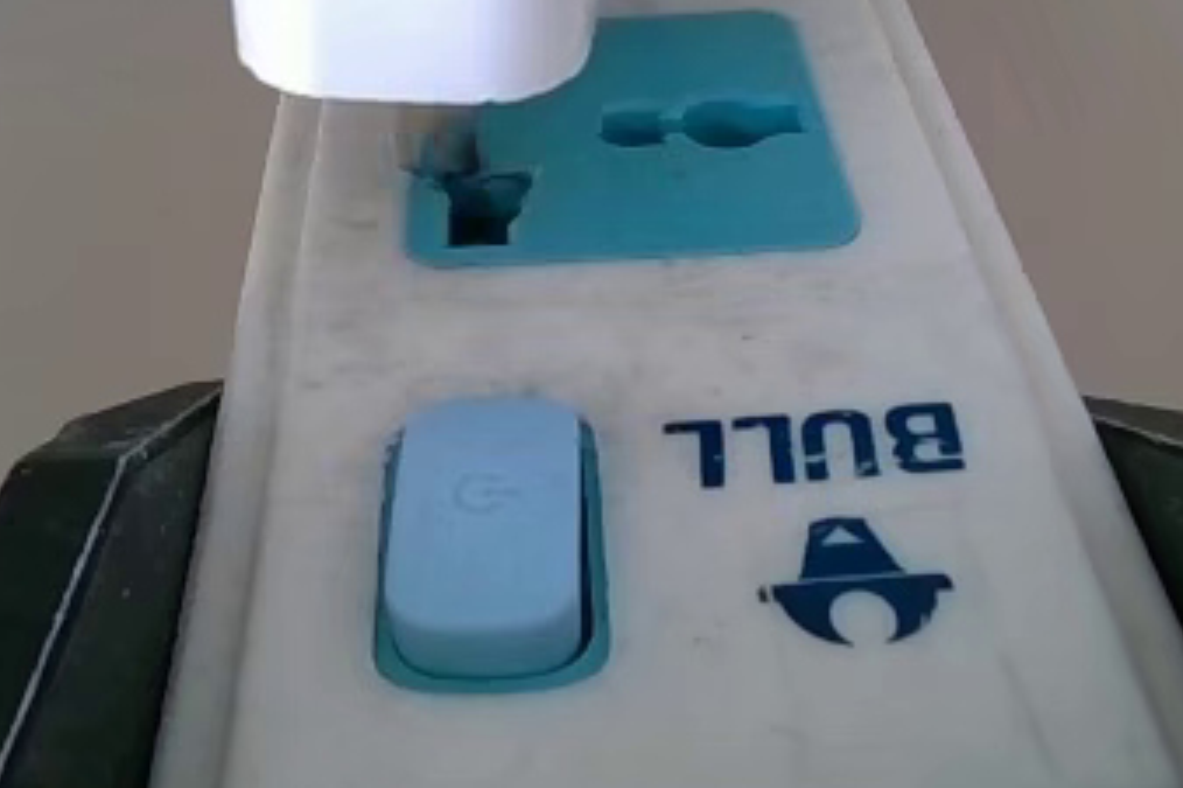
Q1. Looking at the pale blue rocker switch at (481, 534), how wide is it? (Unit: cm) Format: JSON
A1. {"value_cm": 1.1}

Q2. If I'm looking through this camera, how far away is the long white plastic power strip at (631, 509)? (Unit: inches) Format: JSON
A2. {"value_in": 3.2}

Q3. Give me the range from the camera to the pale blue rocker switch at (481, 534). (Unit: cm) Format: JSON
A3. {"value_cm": 7.6}

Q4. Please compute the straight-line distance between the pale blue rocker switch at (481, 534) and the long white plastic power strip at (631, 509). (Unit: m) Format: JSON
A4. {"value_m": 0.010}

